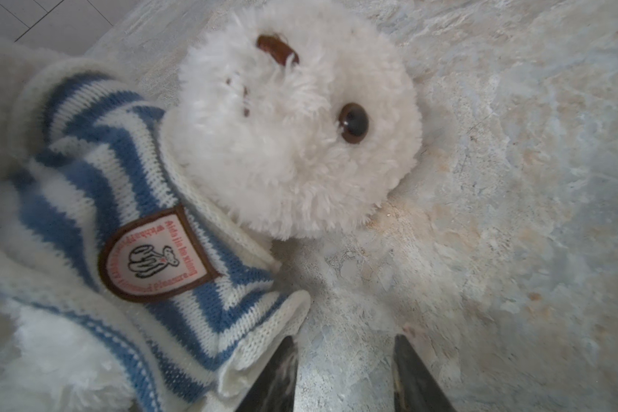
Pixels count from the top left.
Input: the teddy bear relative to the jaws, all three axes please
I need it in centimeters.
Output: 7.4 left / 4.6 up / 2.9 forward
